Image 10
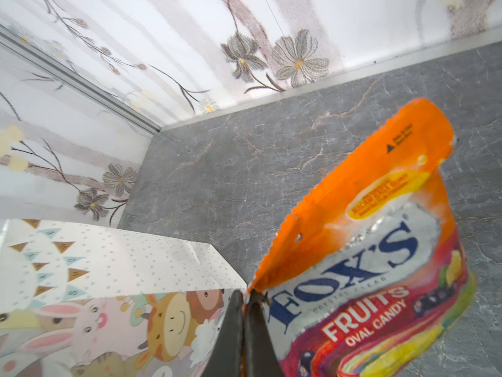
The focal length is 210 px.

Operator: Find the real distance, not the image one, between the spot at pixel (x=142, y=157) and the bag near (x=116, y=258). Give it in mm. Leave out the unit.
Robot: 627
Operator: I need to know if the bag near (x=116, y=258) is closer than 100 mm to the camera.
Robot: No.
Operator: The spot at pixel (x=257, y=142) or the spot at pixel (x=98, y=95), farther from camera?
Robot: spot at pixel (x=98, y=95)
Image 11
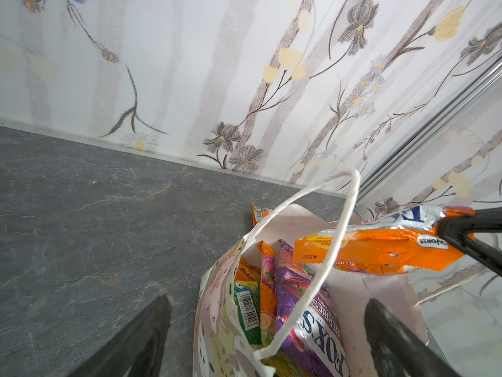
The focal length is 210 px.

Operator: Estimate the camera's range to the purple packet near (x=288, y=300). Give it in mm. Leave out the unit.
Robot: 233
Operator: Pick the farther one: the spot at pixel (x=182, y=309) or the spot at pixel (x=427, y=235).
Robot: spot at pixel (x=182, y=309)
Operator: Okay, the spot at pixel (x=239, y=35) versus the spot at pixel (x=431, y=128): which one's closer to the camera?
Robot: spot at pixel (x=239, y=35)
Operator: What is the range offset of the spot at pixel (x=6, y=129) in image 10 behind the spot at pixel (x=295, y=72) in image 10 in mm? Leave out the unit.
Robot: 111
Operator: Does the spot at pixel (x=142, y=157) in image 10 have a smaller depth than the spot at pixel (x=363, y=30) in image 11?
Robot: No.
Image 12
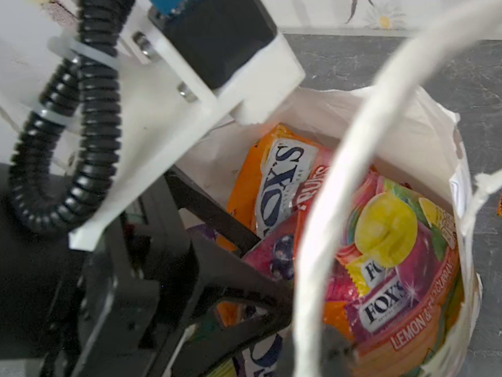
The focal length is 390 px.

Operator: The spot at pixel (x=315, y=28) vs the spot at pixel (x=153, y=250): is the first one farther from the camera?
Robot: Yes.
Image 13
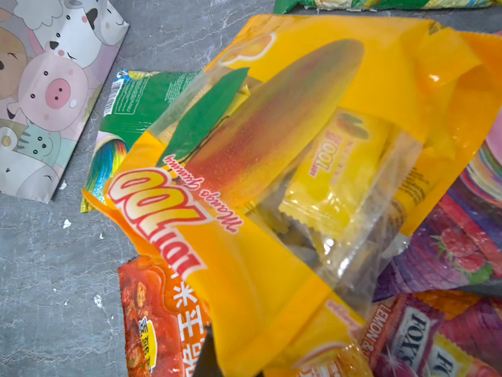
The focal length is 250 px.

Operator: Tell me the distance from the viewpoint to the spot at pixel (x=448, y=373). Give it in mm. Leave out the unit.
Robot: 123
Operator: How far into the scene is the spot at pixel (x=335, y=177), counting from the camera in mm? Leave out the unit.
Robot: 94
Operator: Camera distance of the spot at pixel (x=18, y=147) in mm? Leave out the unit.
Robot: 209
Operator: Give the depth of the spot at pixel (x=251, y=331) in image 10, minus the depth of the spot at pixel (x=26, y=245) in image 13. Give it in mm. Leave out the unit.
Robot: -175
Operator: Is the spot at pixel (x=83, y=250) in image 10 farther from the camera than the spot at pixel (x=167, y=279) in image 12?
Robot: Yes.
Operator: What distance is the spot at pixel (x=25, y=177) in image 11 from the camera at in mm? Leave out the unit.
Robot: 375
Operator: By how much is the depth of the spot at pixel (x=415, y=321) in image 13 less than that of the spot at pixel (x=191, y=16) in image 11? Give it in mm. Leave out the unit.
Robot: 253
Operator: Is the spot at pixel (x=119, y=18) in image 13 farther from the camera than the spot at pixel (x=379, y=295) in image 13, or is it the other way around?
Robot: spot at pixel (x=119, y=18) in image 13
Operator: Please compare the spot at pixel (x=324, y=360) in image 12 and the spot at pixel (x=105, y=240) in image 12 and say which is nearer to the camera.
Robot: spot at pixel (x=324, y=360) in image 12
